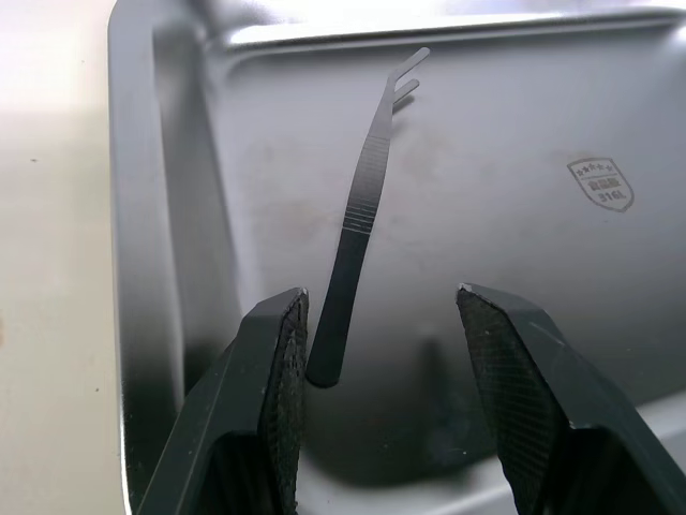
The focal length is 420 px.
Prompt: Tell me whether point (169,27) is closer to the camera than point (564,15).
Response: yes

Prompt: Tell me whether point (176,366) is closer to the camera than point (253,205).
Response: yes

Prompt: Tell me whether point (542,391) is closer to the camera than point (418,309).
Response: yes

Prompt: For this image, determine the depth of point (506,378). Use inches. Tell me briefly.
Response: I'd estimate 2.9 inches.

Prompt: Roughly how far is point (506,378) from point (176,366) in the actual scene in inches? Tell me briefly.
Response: Looks like 2.5 inches.

